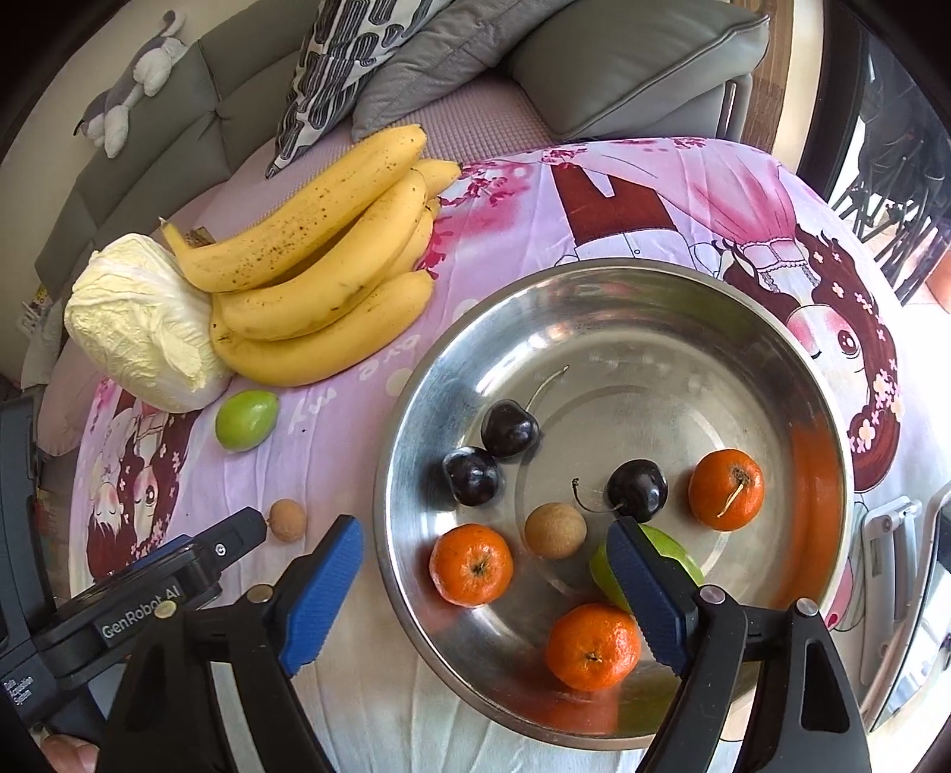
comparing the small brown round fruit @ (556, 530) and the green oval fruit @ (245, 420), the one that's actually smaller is the small brown round fruit.
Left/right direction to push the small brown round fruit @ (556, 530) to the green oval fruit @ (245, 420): left.
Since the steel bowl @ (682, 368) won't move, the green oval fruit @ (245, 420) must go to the right in the image to meet it.
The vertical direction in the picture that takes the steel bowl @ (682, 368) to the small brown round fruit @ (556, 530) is down.
